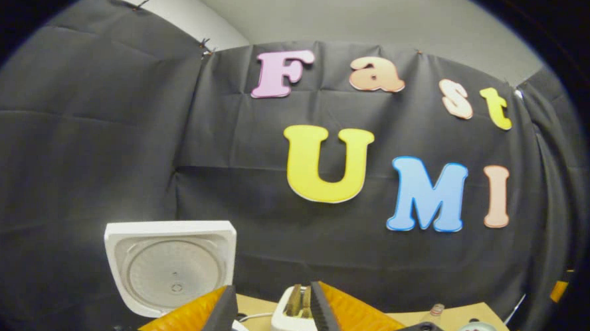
<question>depth from camera for the surface at <282, 53></question>
<answer>39.1 inches</answer>
<question>Find the depth of the surface at <421, 165>.</question>
<answer>30.5 inches</answer>
<question>Distance to the surface at <228, 87> exceeds distance to the surface at <125, 94> by how much?</question>
<answer>14.4 inches</answer>
